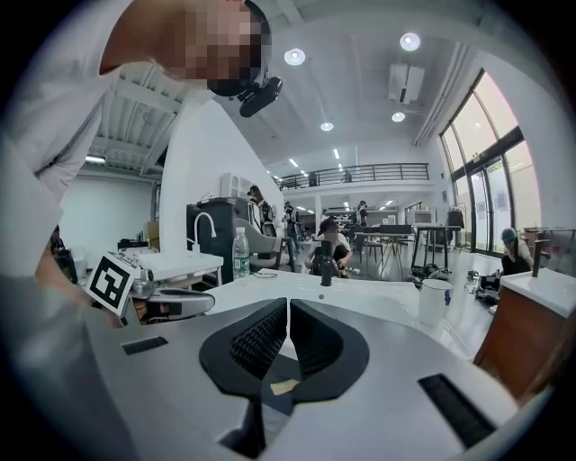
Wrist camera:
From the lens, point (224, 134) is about 2.50m away.
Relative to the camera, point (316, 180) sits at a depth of 6.29m.
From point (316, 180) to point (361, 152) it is 2.50m.
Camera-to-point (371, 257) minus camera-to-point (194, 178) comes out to 0.60m.
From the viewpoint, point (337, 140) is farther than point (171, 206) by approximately 4.40m.
